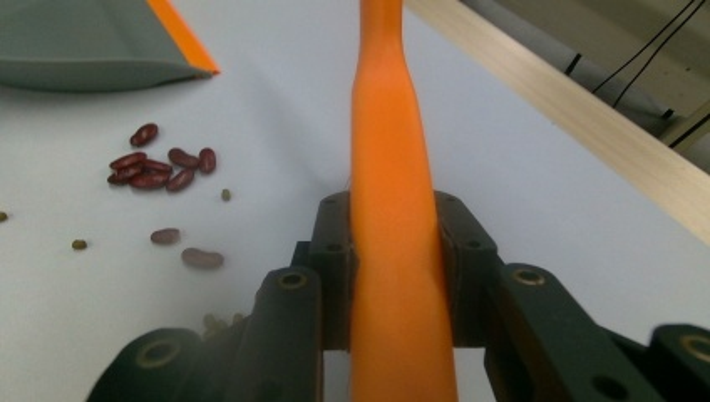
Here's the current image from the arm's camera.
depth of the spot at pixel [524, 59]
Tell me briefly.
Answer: Close to 328 millimeters.
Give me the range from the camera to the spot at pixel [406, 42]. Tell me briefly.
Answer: Estimated at 278 millimeters.
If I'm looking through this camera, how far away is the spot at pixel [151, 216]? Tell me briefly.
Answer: Looks like 163 millimeters.
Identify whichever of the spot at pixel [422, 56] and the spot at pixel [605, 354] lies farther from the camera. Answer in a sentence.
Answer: The spot at pixel [422, 56] is deeper.
